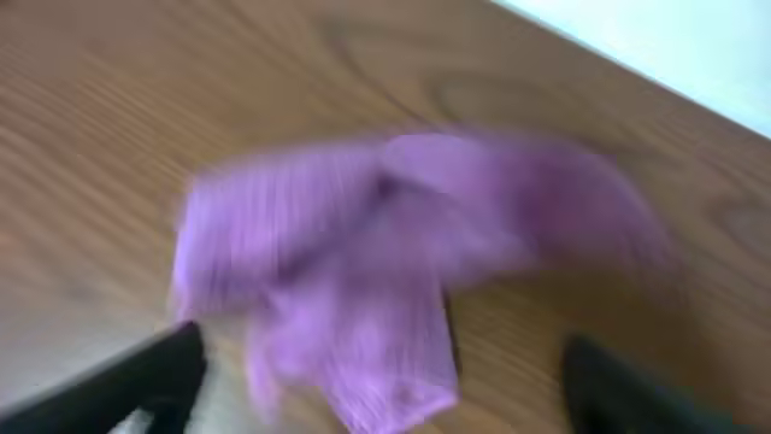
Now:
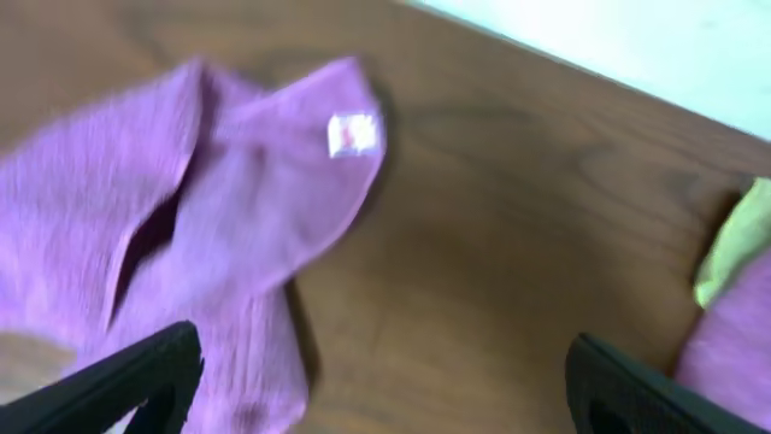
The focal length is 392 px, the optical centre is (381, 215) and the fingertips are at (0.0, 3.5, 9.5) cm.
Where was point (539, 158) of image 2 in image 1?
[680, 205]
